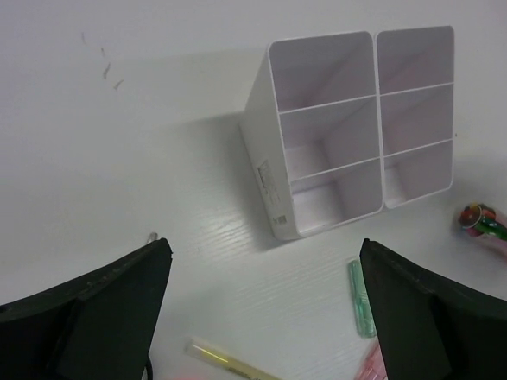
In the left-right direction, the green highlighter at [364, 313] is displaced from the claw by 100 millimeters to the right.
The left/right displacement of the organiser at [346, 123] relative to the tool tip is 75 millimeters to the right.
The gap between the jaw tips and the pink highlighter at [371, 374] is about 285 millimeters.
The camera sees the green highlighter at [364, 313] at a depth of 371 millimeters.
Looking down the gripper's axis, the fingertips are behind the organiser at [346, 123] by 199 millimeters.
